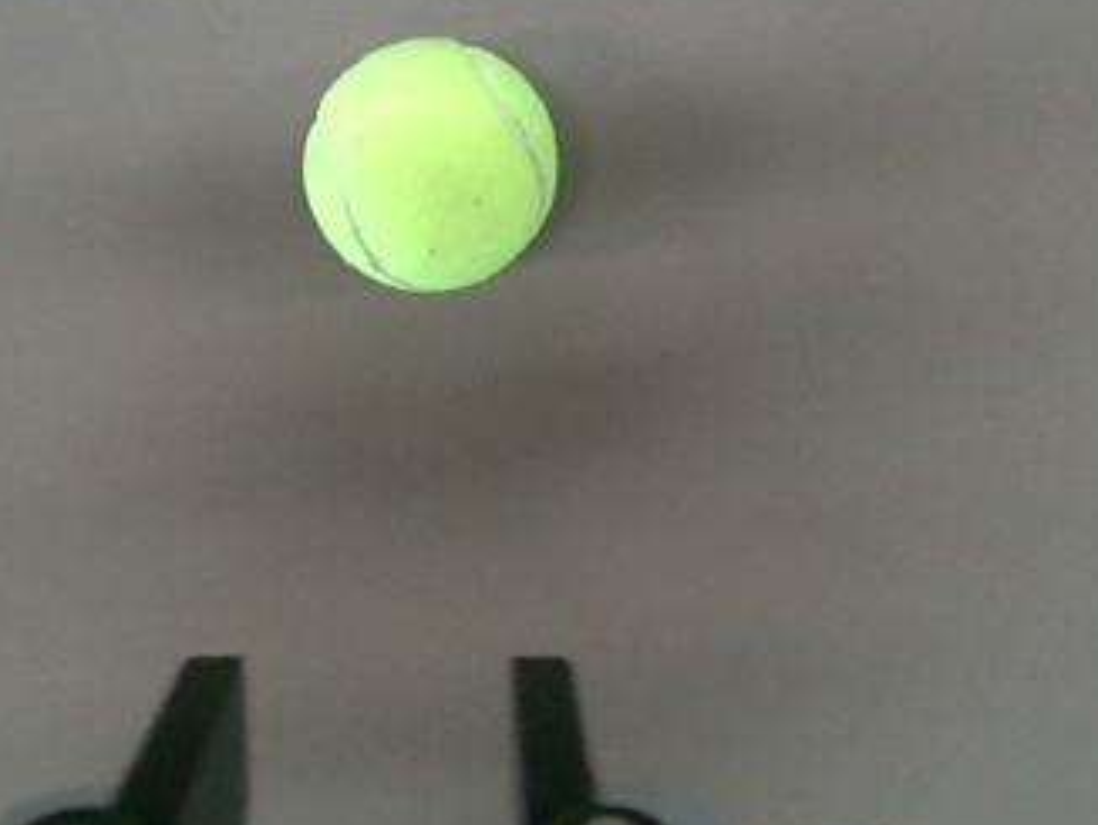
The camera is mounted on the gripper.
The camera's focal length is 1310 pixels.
Q: Let's figure out how wide the small fuzzy yellow-green tennis ball near (432, 139) is.
A: 64 mm
Q: depth from camera for the small fuzzy yellow-green tennis ball near (432, 139)
A: 321 mm
